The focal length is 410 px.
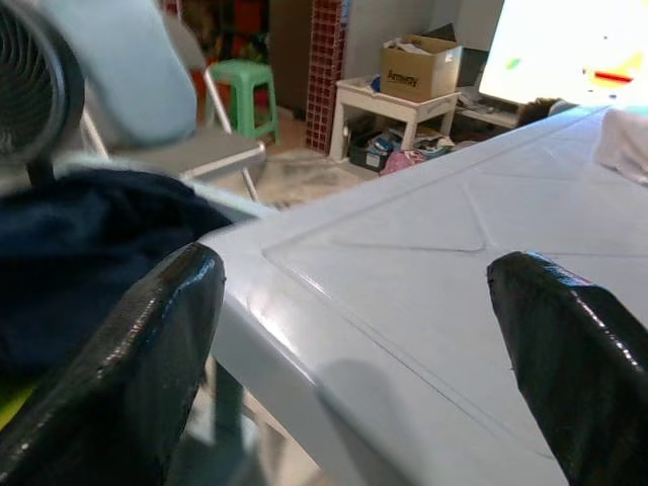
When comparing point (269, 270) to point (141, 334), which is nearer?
point (141, 334)

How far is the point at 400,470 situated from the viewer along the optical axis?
10.9cm

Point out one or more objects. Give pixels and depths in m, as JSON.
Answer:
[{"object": "pale blue table", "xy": [405, 294], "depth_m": 0.170}]

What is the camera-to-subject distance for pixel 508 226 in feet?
0.755

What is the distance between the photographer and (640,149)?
358mm

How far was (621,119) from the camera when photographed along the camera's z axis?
379mm

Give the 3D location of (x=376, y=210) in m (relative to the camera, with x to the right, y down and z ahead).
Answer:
(0.029, -0.017, 0.229)

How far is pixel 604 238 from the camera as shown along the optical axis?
0.233 metres

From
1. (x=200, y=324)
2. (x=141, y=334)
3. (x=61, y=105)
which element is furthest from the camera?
(x=61, y=105)

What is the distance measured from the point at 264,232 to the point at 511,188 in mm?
181

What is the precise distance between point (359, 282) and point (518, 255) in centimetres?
8.6

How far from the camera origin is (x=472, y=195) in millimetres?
261

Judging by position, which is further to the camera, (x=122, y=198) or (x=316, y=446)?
(x=122, y=198)

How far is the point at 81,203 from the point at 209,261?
1.325ft

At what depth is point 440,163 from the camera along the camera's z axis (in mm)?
307

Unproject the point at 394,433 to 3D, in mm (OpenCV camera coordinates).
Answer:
(20, 56, 116)

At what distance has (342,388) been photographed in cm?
12.8

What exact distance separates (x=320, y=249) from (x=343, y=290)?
0.095ft
